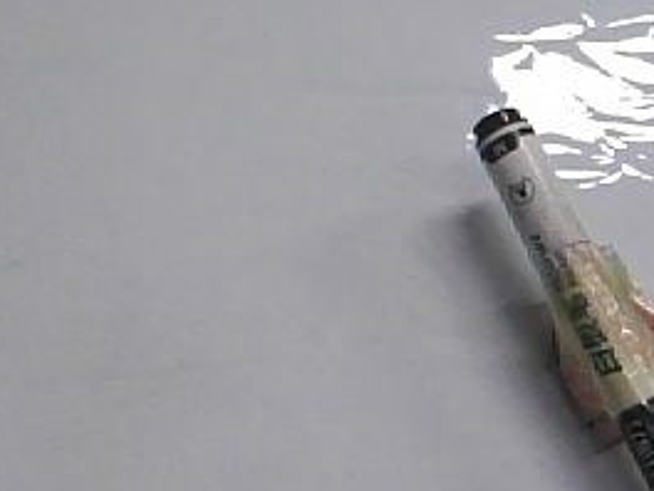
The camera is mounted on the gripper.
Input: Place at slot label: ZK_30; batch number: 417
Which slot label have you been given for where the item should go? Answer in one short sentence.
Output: The item should go to slot ZK_30.
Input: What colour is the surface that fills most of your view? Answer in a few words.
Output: Light grey
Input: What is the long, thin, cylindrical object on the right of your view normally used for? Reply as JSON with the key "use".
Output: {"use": "writing or drawing"}
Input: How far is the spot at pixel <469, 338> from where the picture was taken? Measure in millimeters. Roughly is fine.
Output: Looking through the camera, the spot at pixel <469, 338> is about 304 mm away.
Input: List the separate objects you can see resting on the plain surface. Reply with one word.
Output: Marker
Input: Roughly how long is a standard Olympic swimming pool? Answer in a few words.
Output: 50 metres long
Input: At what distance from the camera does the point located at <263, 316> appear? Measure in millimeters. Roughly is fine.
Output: The range from the camera to the point located at <263, 316> is 311 mm.
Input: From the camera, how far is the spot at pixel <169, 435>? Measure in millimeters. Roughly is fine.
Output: From the lens, the spot at pixel <169, 435> is about 301 mm away.
